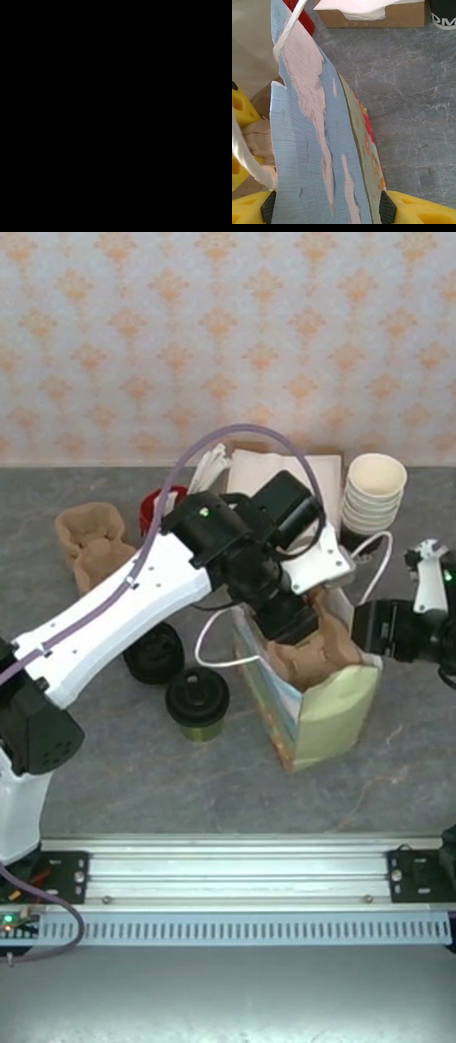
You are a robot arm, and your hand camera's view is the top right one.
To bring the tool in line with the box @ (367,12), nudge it right.
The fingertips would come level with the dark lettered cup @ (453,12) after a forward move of 27.1 cm.
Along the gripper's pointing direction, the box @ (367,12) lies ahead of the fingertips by 34.2 cm.
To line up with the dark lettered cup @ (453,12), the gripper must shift right.
